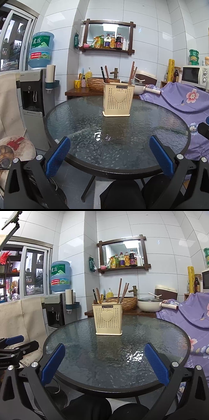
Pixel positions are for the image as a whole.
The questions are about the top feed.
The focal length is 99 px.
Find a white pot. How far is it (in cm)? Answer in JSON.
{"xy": [140, 90], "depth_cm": 99.3}
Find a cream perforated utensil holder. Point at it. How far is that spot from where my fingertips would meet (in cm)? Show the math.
Where the fingertips would meet: pixel (110, 133), depth ≈ 13.1 cm
Cream perforated utensil holder: pixel (118, 99), depth ≈ 44.8 cm
Ahead = object depth − fingertip depth = 44.8 − 13.1 = 31.7 cm
Right of the fingertips ≈ 3.6 cm
Down from the fingertips ≈ -7.4 cm
Total distance = √(ahead² + right² + down²) = √(31.7² + 3.6² + (-7.4)²) = 32.8 cm
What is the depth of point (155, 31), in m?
1.106
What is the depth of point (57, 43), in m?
0.825
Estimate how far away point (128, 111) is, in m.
0.487
